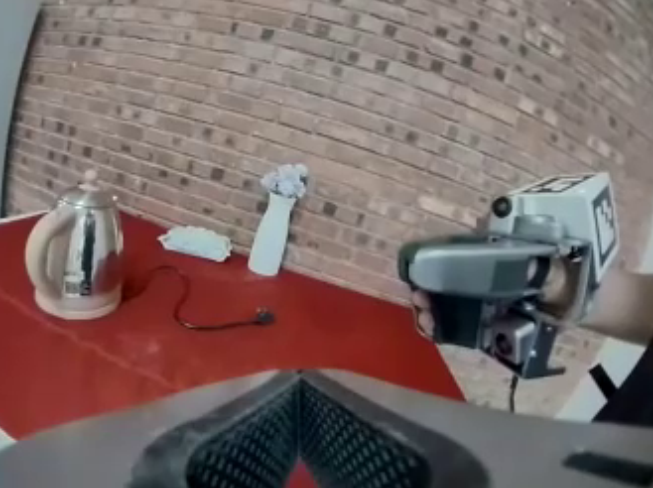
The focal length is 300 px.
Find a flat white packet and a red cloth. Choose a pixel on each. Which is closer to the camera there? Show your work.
Flat white packet: pixel (195, 241), depth: about 85.2 cm
Red cloth: pixel (114, 367), depth: about 37.7 cm
Depths: 37.7 < 85.2
Answer: red cloth
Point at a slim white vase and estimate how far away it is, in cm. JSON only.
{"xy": [272, 229], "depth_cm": 86.2}
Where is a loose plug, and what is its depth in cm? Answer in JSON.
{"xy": [261, 320], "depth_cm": 61.3}
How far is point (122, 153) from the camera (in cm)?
98.2
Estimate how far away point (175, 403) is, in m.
0.077
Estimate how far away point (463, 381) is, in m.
0.877
